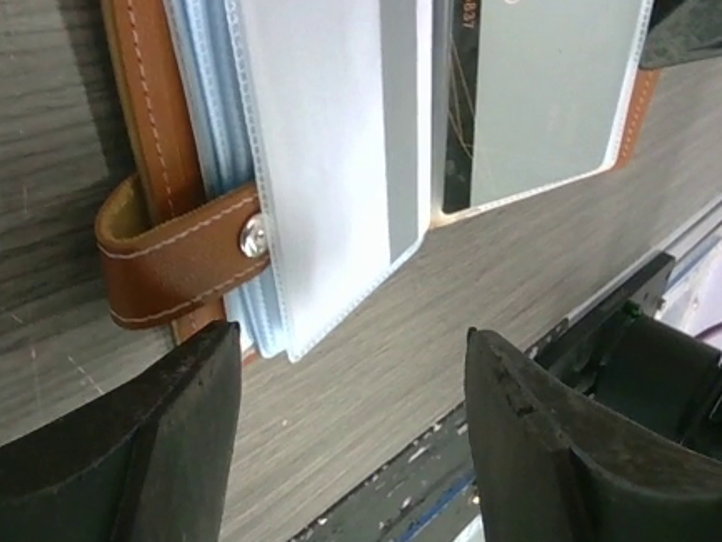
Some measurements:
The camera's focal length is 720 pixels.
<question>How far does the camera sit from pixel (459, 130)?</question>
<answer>17.8 centimetres</answer>
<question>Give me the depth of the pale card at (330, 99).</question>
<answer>13.8 centimetres</answer>
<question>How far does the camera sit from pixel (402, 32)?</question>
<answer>14.9 centimetres</answer>
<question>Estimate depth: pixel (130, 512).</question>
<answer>7.9 centimetres</answer>
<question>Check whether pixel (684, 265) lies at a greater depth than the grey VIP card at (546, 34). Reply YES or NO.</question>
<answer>YES</answer>
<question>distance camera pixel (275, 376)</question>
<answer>19.4 centimetres</answer>
